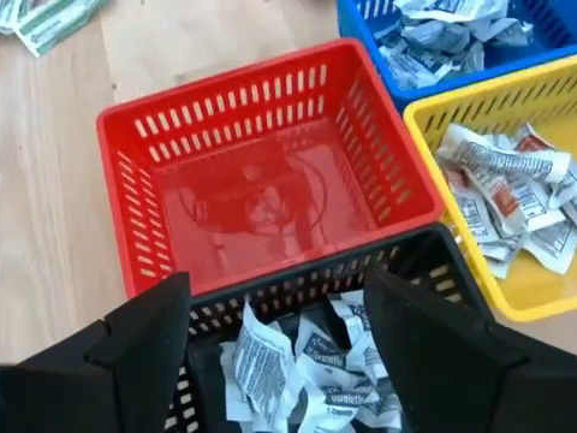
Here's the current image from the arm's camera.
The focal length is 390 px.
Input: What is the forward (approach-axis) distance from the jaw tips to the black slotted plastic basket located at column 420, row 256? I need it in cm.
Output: 7.9cm or so.
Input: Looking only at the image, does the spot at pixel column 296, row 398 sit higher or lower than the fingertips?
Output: In the image, the spot at pixel column 296, row 398 appears lower than the fingertips.
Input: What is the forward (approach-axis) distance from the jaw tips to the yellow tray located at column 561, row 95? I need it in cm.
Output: 13.3cm or so.
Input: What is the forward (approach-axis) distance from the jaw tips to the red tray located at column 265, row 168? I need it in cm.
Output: 15.3cm or so.
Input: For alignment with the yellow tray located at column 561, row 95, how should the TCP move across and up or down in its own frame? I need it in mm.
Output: Go 172mm right and 45mm up.
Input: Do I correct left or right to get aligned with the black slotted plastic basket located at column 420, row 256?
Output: I'm going with right.
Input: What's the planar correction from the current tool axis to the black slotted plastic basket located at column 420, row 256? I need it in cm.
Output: You'd move 8.0cm right and 2.9cm down.
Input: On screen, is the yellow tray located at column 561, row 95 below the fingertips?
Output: No.
